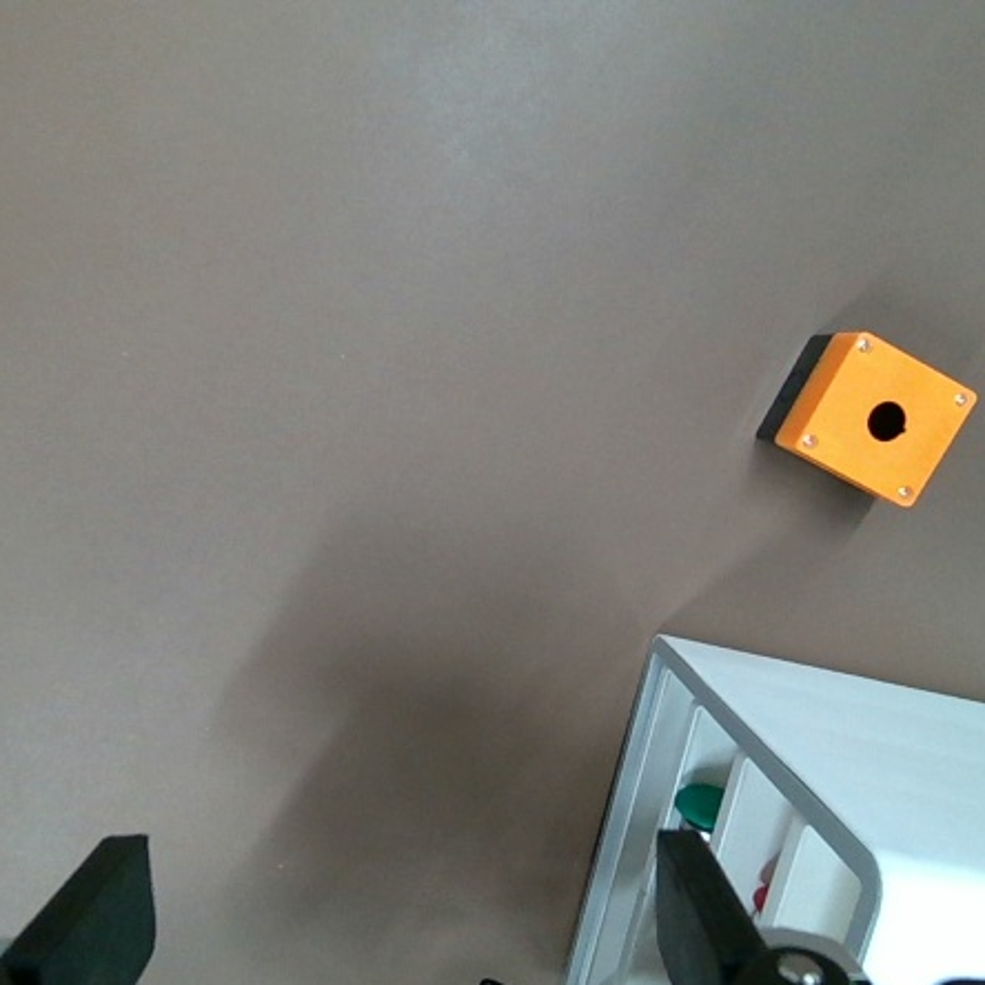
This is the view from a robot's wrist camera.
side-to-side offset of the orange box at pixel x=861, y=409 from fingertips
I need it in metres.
Roughly 0.23 metres right for the orange box at pixel x=861, y=409.
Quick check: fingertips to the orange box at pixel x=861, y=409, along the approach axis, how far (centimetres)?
31 centimetres ahead.
